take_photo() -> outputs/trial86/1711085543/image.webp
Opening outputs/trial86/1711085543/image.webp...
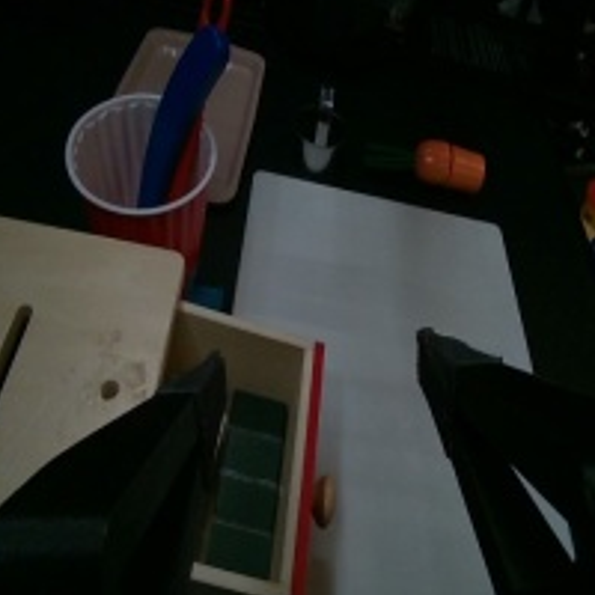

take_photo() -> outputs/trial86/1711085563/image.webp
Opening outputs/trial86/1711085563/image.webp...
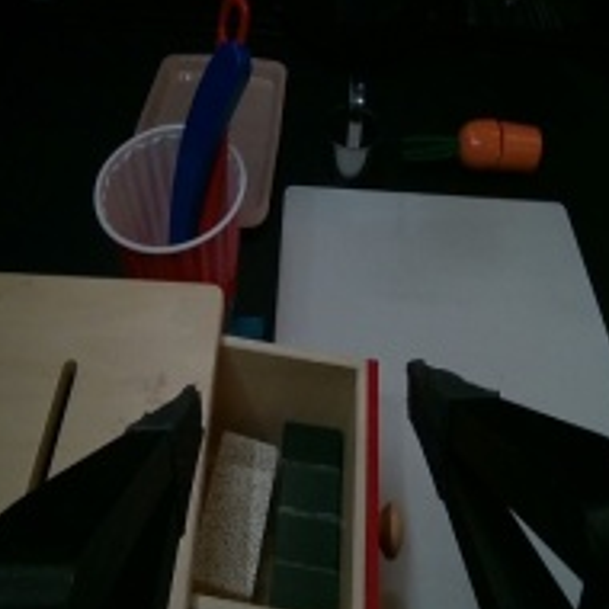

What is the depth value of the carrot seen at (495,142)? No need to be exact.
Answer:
About 50 centimetres.
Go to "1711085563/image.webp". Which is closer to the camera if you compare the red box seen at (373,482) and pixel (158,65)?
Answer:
The red box seen at (373,482).
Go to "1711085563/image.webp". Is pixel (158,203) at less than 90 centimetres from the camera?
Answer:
Yep.
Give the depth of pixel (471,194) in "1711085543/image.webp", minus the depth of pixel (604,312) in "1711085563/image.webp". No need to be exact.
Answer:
10 centimetres.
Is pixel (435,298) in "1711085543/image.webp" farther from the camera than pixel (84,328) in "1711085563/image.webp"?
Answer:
Yep.
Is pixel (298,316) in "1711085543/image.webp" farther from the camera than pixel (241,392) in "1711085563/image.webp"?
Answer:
Yep.
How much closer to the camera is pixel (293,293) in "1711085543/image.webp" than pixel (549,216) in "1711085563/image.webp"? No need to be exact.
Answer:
7 centimetres.
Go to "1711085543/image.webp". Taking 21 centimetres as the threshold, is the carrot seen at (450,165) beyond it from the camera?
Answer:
Yep.
